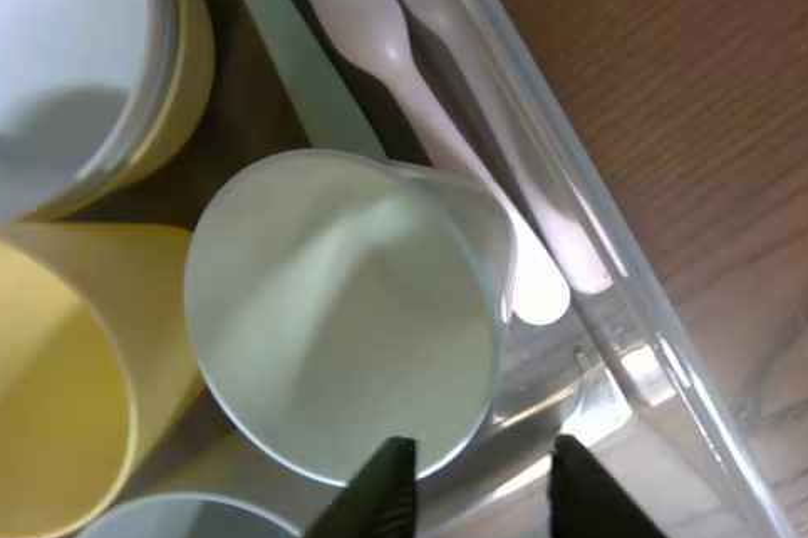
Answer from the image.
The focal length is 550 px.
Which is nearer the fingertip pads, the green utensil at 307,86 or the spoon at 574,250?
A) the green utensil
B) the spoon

B) the spoon

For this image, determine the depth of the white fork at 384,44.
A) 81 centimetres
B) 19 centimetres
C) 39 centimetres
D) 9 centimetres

B) 19 centimetres

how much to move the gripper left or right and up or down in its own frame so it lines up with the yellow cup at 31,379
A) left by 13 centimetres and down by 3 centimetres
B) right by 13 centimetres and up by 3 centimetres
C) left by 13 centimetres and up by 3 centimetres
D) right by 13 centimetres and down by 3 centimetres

A) left by 13 centimetres and down by 3 centimetres

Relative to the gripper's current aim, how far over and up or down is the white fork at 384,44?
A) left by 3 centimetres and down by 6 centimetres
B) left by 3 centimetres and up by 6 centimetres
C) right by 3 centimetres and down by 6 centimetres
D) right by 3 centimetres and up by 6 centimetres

B) left by 3 centimetres and up by 6 centimetres

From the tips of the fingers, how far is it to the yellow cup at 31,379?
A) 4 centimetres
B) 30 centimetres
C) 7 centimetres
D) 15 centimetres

D) 15 centimetres

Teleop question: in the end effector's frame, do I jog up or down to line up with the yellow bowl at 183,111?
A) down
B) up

B) up

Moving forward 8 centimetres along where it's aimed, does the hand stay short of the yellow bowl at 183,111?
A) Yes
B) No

A) Yes

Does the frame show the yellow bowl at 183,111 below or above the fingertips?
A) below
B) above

B) above

